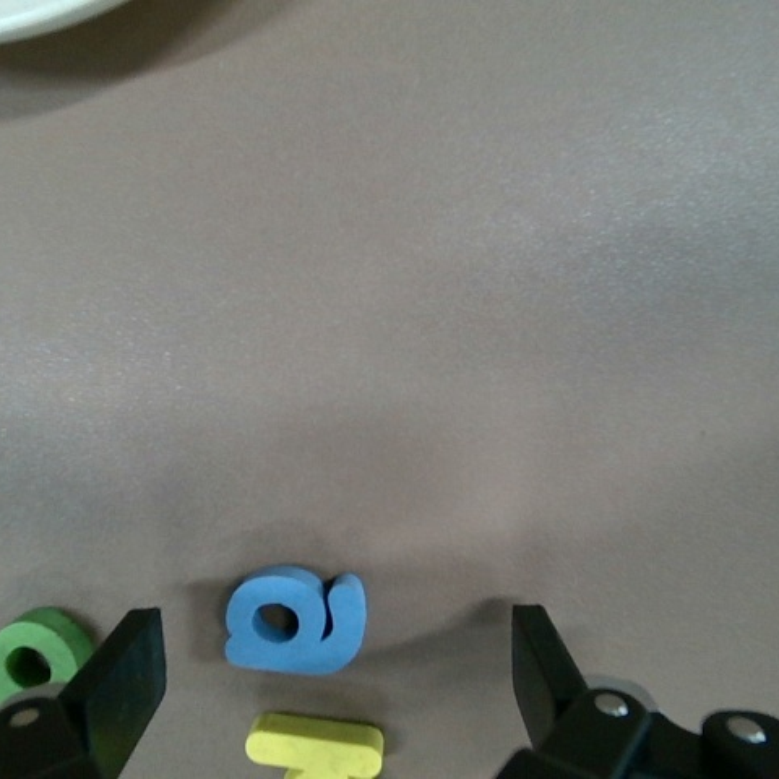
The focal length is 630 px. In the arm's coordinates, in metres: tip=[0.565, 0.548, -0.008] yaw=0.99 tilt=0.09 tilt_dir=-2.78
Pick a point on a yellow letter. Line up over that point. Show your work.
Yellow letter: at (315, 744)
Spot straight below the gripper: (337, 620)
Error right in the picture ≈ -0.004 m
Error up in the picture ≈ -0.023 m
Picture right, in the arm's axes = (cos(yaw), sin(yaw)) = (cos(0.99), sin(0.99)) = (0.549, 0.836)
Picture up, in the arm's axes = (-sin(yaw), cos(yaw)) = (-0.836, 0.549)
Move = error right × picture right + error up × picture up = -0.004 × (0.549, 0.836) + (-0.023) × (-0.836, 0.549) = (0.017, -0.016) m
New position = tip + move = (0.565, 0.548) + (0.017, -0.016) = (0.582, 0.532) m
Length of the move = √(0.017² + (-0.016)²) = 0.023 m
Lined up before the move (within 0.02 m)? 0.023 ≥ 0.02, so no
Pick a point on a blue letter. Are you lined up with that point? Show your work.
Blue letter: at (294, 619)
Spot straight below the gripper: (337, 620)
Error right in the picture ≈ -0.010 m
Error up in the picture ≈ 0.004 m
Picture right, in the arm's axes = (cos(yaw), sin(yaw)) = (cos(0.99), sin(0.99)) = (0.549, 0.836)
Picture up, in the arm's axes = (-sin(yaw), cos(yaw)) = (-0.836, 0.549)
Move = error right × picture right + error up × picture up = -0.010 × (0.549, 0.836) + 0.004 × (-0.836, 0.549) = (-0.009, -0.006) m
New position = tip + move = (0.565, 0.548) + (-0.009, -0.006) = (0.556, 0.542) m
Length of the move = √((-0.009)² + (-0.006)²) = 0.011 m
Lined up (within 0.02 m)? 0.011 < 0.02, so yes
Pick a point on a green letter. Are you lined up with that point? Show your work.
Green letter: at (31, 653)
Spot straight below the gripper: (337, 620)
Error right in the picture ≈ -0.079 m
Error up in the picture ≈ -0.006 m
Picture right, in the arm's axes = (cos(yaw), sin(yaw)) = (cos(0.99), sin(0.99)) = (0.549, 0.836)
Picture up, in the arm's axes = (-sin(yaw), cos(yaw)) = (-0.836, 0.549)
Move = error right × picture right + error up × picture up = -0.079 × (0.549, 0.836) + (-0.006) × (-0.836, 0.549) = (-0.038, -0.069) m
New position = tip + move = (0.565, 0.548) + (-0.038, -0.069) = (0.527, 0.479) m
Length of the move = √((-0.038)² + (-0.069)²) = 0.079 m
Lined up (within 0.02 m)? 0.079 ≥ 0.02, so no
